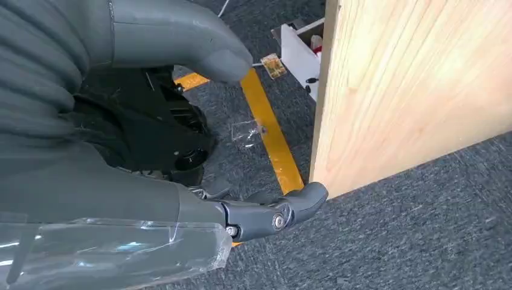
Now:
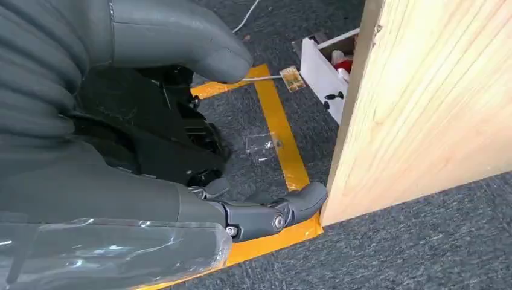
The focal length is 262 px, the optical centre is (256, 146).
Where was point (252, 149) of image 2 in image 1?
[237, 137]
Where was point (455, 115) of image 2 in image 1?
[423, 80]
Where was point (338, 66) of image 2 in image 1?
[317, 50]
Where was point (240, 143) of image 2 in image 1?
[225, 131]
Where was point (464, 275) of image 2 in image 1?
[442, 240]
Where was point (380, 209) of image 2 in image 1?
[363, 186]
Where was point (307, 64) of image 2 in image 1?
[287, 51]
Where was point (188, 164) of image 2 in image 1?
[174, 144]
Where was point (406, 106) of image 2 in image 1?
[377, 70]
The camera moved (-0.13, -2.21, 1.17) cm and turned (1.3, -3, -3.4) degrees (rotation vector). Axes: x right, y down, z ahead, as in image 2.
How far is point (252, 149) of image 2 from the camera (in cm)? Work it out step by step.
Match in image 1: (237, 137)
Lens distortion: small
Without the rotation = (237, 137) rotated by (-1.3, 3, 3.4) degrees = (251, 142)
Shift in y = 142 - 149 = -7 px, too small to triangulate
Depth ≈ 78.2 cm
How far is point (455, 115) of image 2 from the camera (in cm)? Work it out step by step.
Match in image 1: (423, 80)
Lens distortion: small
Without the rotation = (423, 80) rotated by (-1.3, 3, 3.4) degrees = (446, 95)
Shift in y = 95 - 115 = -20 px
Pixels from centre = 95 - 146 = -51 px
Depth = (focal length * move down - pixels from centre * move ahead) / shift = (262 * (-2.21) - (-51) * 1.17) / (-20) = (-579.02 - (-59.67)) / (-20) = -519.35 / (-20) = 26.0 cm
